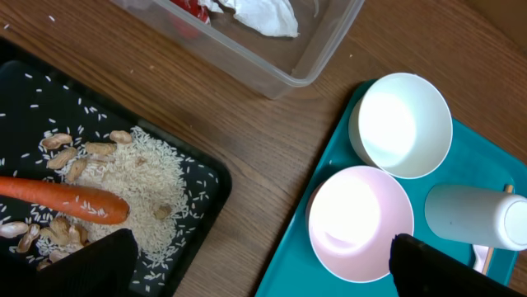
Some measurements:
| lateral correction for the black tray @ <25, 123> | left: 24.1 cm |
| lateral correction for the food bowl @ <401, 118> | right: 17.8 cm |
| lateral correction for the carrot | left: 19.8 cm |
| lateral correction for the pale pink-tinted bowl @ <359, 213> | right: 11.5 cm |
| the pale pink-tinted bowl @ <359, 213> forward distance from tips along the tool axis | 18.7 cm |
| forward gap from fingertips along the tool axis to the carrot | 13.4 cm |
| remaining stroke from fingertips to the food bowl @ <401, 118> | 25.9 cm |
